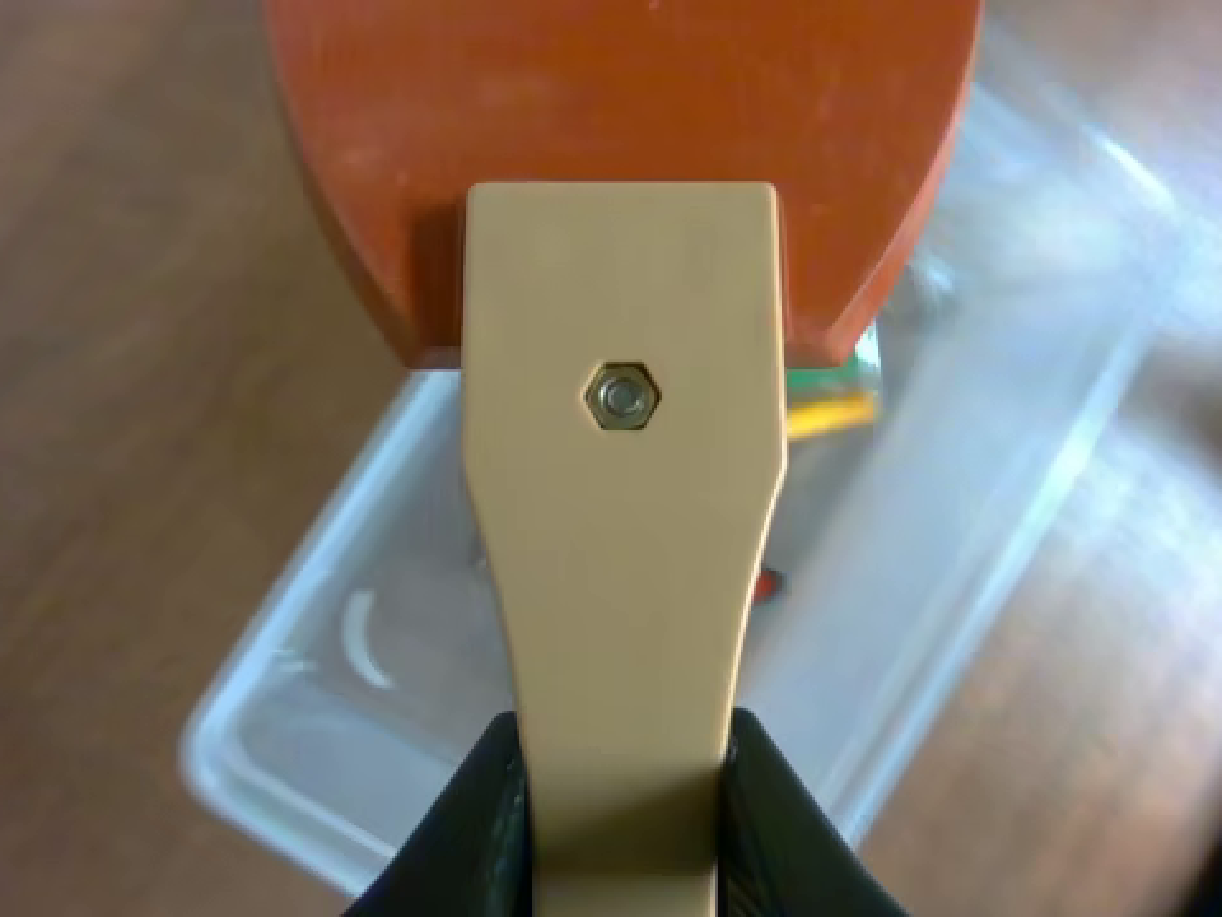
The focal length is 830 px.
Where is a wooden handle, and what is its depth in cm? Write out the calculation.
Pixel: (619, 271)
Edges: (487, 550), (759, 550)
Apparent size = 759 - 487 = 272 px
True size ≈ 2.6 cm
Distance = focal length · true size / apparent size = 830 · 2.6 / 272 = 7.9 cm
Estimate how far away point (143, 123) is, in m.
0.303
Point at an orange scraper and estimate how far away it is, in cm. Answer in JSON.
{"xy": [625, 177], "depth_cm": 8.5}
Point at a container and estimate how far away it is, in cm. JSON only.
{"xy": [360, 689], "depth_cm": 32.1}
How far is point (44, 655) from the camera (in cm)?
30.0
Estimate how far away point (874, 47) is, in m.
0.085
